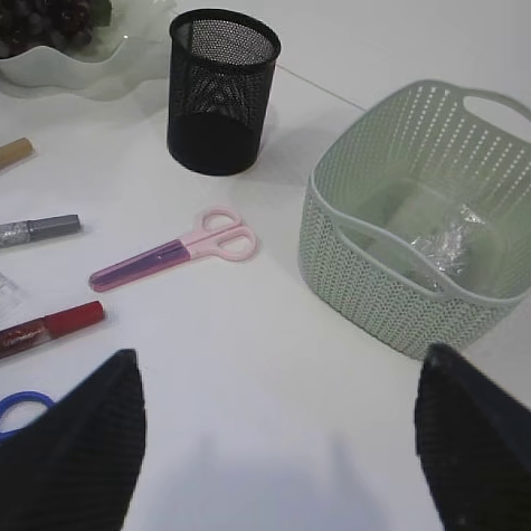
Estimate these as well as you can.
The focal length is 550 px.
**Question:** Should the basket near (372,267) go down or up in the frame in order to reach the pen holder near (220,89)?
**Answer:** up

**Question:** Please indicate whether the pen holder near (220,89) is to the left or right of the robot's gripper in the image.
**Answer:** left

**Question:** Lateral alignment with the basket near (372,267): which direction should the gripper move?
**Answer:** right

